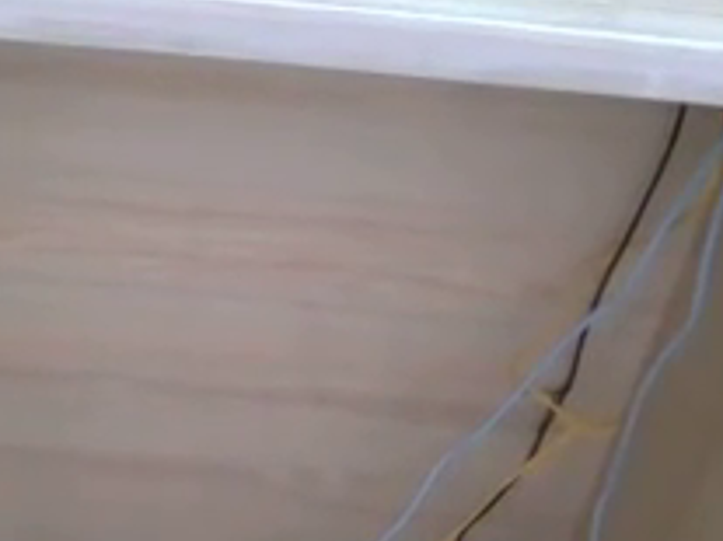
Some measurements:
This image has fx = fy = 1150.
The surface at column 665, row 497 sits 39 in from the camera.
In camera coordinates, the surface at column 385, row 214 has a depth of 38 in.
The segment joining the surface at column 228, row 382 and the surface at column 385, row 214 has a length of 9 in.
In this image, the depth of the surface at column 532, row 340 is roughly 42 in.
